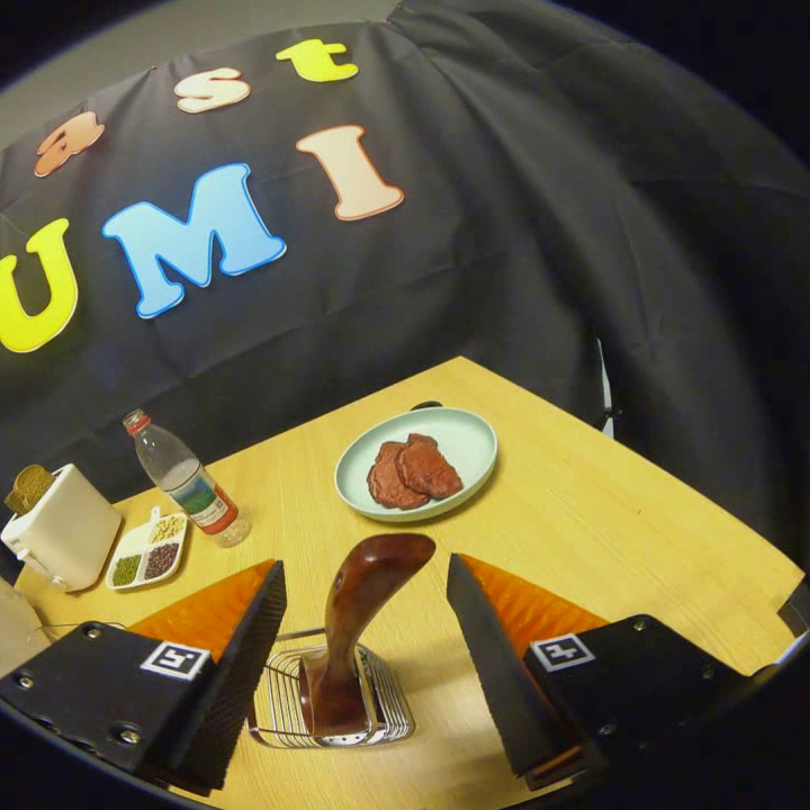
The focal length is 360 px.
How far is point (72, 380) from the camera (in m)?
0.680
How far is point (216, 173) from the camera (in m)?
0.602
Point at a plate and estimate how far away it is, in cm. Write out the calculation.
Pixel: (464, 433)
Edge pixels: (340, 497), (495, 435)
Size in pixels = sqrt((495 - 340)**2 + (497 - 435)**2) = 167 px
Actual size ~ 19.8 cm
Distance = focal length * actual size / size in pixels = 360 * 19.8 / 167 = 42.7 cm
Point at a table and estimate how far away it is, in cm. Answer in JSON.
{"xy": [594, 529], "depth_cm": 24.9}
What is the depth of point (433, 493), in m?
0.353
